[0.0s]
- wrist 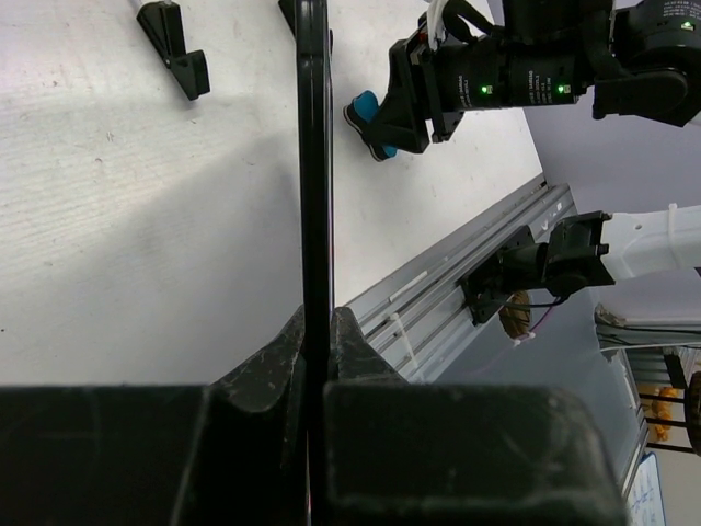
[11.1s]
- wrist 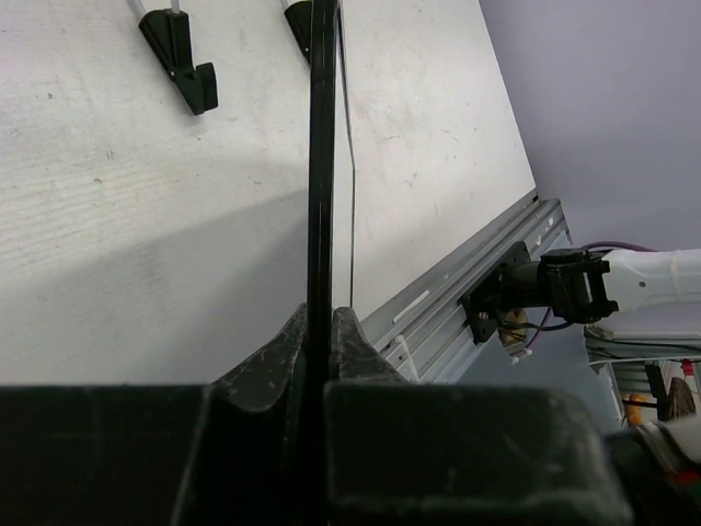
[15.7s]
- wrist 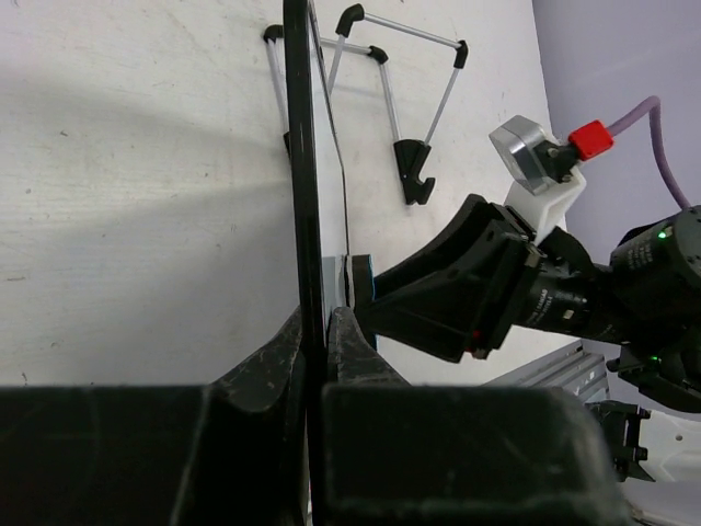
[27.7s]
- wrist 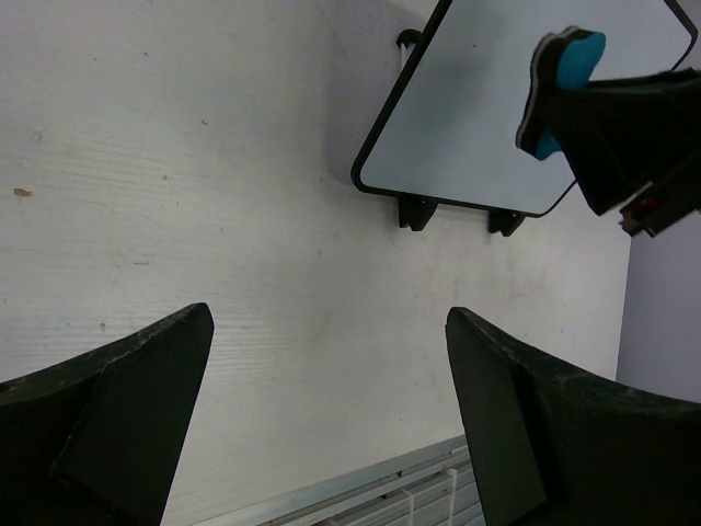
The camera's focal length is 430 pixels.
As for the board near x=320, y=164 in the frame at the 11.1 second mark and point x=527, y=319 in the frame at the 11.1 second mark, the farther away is point x=527, y=319 in the frame at the 11.1 second mark.
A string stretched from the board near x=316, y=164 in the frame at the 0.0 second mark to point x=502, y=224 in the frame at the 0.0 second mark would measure 0.598 meters.
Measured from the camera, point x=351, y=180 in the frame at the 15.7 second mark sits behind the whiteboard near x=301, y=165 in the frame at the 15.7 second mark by 0.330 meters.
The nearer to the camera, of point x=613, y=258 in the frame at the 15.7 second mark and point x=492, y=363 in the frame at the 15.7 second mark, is point x=613, y=258 in the frame at the 15.7 second mark.
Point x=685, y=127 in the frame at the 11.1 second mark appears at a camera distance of 0.631 meters.
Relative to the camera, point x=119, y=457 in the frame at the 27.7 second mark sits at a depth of 0.091 meters.
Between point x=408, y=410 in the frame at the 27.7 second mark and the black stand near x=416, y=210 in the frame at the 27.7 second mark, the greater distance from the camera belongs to point x=408, y=410 in the frame at the 27.7 second mark.
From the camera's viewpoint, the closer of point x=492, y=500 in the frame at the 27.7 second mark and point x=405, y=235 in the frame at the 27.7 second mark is point x=492, y=500 in the frame at the 27.7 second mark.
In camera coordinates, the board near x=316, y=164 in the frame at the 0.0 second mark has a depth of 0.090 meters.
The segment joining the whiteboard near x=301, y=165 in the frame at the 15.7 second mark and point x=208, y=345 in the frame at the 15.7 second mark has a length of 0.249 meters.
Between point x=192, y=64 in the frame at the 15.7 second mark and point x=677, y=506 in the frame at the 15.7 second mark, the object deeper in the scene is point x=677, y=506 in the frame at the 15.7 second mark.
